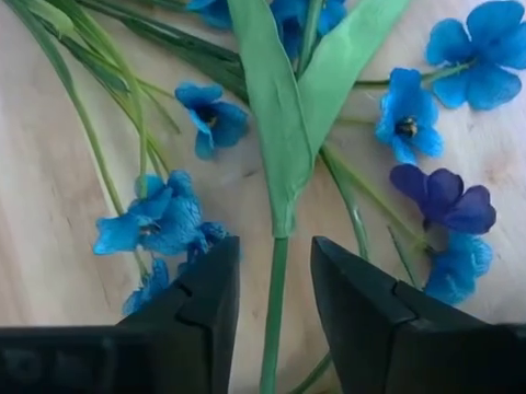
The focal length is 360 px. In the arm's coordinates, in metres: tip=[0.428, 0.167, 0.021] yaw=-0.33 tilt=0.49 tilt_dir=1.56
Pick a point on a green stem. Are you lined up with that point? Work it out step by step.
Green stem: pixel (274, 315)
Where the gripper would land: (286, 252)
Offset right in the image ≈ -0.005 m
Offset up in the image ≈ -0.023 m
Image right, in the arm's axes = (cos(yaw), sin(yaw)) = (cos(-0.33), sin(-0.33)) = (0.946, -0.324)
Image up, in the arm's axes = (-sin(yaw), cos(yaw)) = (0.324, 0.946)
Move = offset right × image right + offset up × image up = -0.005 × (0.946, -0.324) + (-0.023) × (0.324, 0.946) = (-0.012, -0.020) m
New position = tip + move = (0.428, 0.167) + (-0.012, -0.020) = (0.416, 0.147) m
Distance to move = √((-0.012)² + (-0.020)²) = 0.023 m
Lined up (within 0.02 m)? 0.023 ≥ 0.02, so no
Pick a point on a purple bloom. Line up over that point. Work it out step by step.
Purple bloom: pixel (461, 211)
Where the gripper would land: (286, 252)
Offset right in the image ≈ 0.058 m
Offset up in the image ≈ 0.013 m
Image right, in the arm's axes = (cos(yaw), sin(yaw)) = (cos(-0.33), sin(-0.33)) = (0.946, -0.324)
Image up, in the arm's axes = (-sin(yaw), cos(yaw)) = (0.324, 0.946)
Move = offset right × image right + offset up × image up = 0.058 × (0.946, -0.324) + 0.013 × (0.324, 0.946) = (0.059, -0.006) m
New position = tip + move = (0.428, 0.167) + (0.059, -0.006) = (0.487, 0.161) m
Distance to move = √(0.059² + (-0.006)²) = 0.059 m
Already lined up (within 0.02 m)? 0.059 ≥ 0.02, so no
